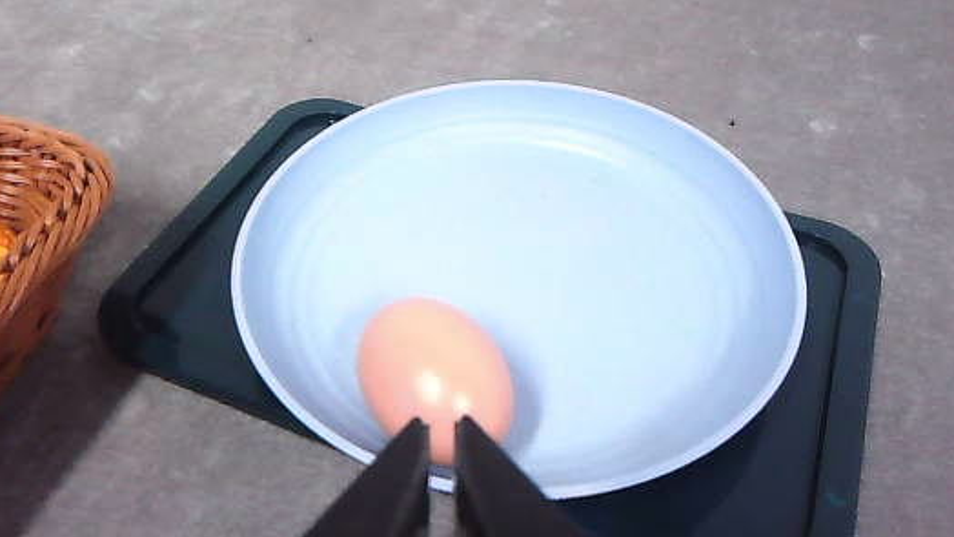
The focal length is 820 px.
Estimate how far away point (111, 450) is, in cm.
27.4
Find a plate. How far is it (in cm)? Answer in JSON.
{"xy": [623, 255], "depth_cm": 31.6}
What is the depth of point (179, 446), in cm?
27.4
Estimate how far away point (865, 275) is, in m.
0.310
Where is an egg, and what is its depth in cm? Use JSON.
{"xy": [432, 364], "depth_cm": 24.1}
